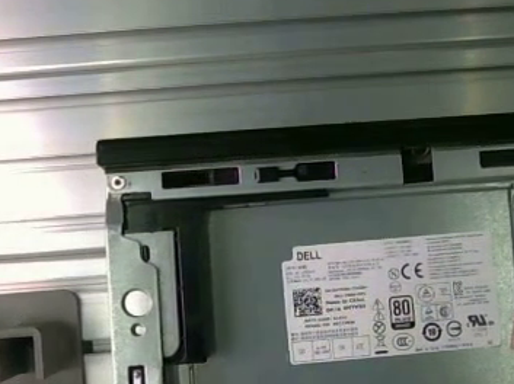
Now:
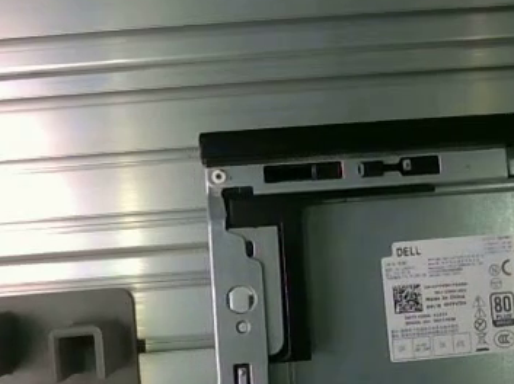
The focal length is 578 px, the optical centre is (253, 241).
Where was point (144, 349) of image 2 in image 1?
[91, 350]
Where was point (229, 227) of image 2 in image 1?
[125, 232]
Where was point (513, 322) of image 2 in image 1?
[411, 325]
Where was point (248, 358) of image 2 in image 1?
[143, 360]
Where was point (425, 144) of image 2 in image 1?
[323, 150]
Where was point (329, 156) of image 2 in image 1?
[227, 162]
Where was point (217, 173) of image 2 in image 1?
[116, 179]
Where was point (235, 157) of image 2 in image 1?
[133, 164]
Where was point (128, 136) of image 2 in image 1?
[75, 139]
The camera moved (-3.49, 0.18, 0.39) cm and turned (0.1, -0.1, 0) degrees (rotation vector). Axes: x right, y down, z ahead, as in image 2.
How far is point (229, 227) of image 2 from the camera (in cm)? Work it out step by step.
Same point in image 1: (125, 232)
Lens distortion: small
Corrected for the turn = (125, 232) rotated by (-0.1, 0.1, 0) degrees = (126, 233)
Parallax in x = 126 - 229 = -103 px
Pixels from centre = 126 - 253 = -127 px
Depth = (focal length · move right - pixels from centre · move ahead) / parallax = (578 · (-3.49) - (-127) · 0.39) / (-103) = (-2017.22 - (-49.53)) / (-103) = -1967.69 / (-103) = 19.1 cm
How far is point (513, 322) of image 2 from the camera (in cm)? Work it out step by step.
Same point in image 1: (411, 325)
Lens distortion: small
Corrected for the turn = (411, 325) rotated by (-0.1, 0.1, 0) degrees = (412, 326)
Parallax in x = 412 - 513 = -101 px
Pixels from centre = 412 - 253 = 159 px
Depth = (focal length · move right - pixels from centre · move ahead) / parallax = (578 · (-3.49) - 159 · 0.39) / (-101) = (-2017.22 - 62.01) / (-101) = -2079.23 / (-101) = 20.6 cm
